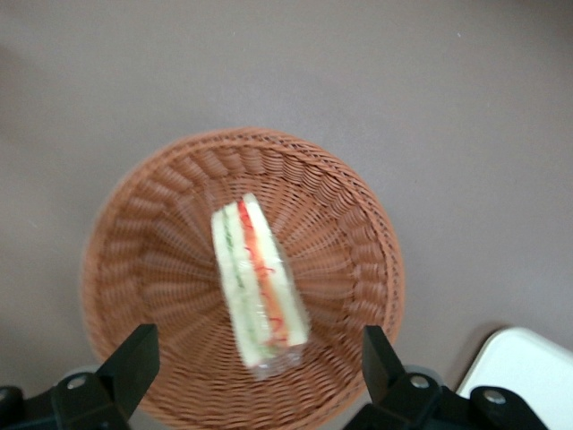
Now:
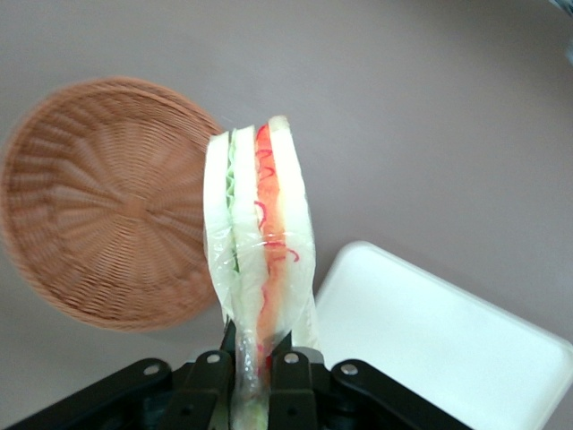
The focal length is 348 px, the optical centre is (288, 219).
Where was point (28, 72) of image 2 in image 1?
[125, 116]
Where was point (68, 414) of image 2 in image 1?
on the gripper
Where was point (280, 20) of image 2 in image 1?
[427, 64]
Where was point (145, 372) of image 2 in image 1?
on the gripper
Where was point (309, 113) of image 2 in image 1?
[455, 173]
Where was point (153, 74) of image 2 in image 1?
[275, 122]
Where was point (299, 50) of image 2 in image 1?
[447, 100]
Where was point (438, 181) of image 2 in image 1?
out of view
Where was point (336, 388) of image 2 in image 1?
on the gripper
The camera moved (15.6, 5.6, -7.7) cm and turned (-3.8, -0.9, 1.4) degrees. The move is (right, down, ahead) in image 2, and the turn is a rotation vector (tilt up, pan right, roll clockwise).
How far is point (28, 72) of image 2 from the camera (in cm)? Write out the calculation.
In image 1: (125, 116)
Lens distortion: small
Without the rotation = (125, 116) rotated by (3.8, 0.9, -1.4) degrees = (125, 95)
Disparity in x = 125 - 28 = 97 px
Pixels from centre = 125 - 288 = -163 px
Depth = (focal length * move right - pixels from centre * move ahead) / disparity = (348 * 15.6 - (-163) * (-7.7)) / 97 = (5428.8 - 1255.1) / 97 = 4173.7 / 97 = 43.0 cm
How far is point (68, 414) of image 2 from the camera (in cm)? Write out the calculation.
In image 1: it moves with the camera, so can't triangulate
Depth by eye ~ 9.0 cm
